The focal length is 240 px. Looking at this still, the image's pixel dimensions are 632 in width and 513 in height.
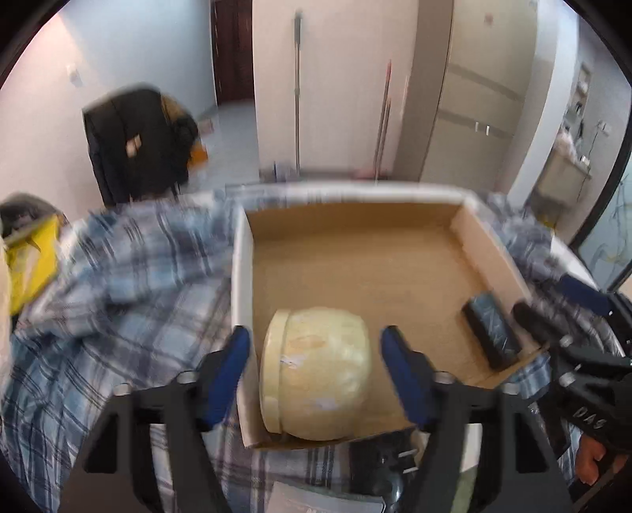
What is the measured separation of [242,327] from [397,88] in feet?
5.233

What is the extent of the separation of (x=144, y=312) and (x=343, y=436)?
19.5 centimetres

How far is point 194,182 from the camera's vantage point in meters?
1.638

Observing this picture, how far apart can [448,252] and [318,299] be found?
15.3 centimetres

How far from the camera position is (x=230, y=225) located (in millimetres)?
247

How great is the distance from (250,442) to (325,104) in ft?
5.147

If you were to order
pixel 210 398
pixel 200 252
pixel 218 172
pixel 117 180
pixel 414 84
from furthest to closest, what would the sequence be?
pixel 218 172, pixel 414 84, pixel 117 180, pixel 200 252, pixel 210 398

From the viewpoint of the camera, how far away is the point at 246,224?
203 millimetres

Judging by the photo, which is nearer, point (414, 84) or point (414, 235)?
point (414, 235)

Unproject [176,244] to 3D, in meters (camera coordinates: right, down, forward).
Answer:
(-0.140, -0.022, 0.214)

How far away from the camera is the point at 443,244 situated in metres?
0.242

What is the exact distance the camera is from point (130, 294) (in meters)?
0.176

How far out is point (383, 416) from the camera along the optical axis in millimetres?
140

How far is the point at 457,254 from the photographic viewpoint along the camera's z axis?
23.5 centimetres

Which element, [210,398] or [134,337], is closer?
[210,398]

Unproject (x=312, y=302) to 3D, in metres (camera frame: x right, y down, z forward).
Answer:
(-0.003, 0.029, 0.194)

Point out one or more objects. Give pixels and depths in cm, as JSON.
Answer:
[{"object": "pale round jar", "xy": [316, 374], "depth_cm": 9.3}, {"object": "cardboard box", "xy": [355, 257], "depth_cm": 22.4}]

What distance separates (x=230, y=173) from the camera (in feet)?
5.611
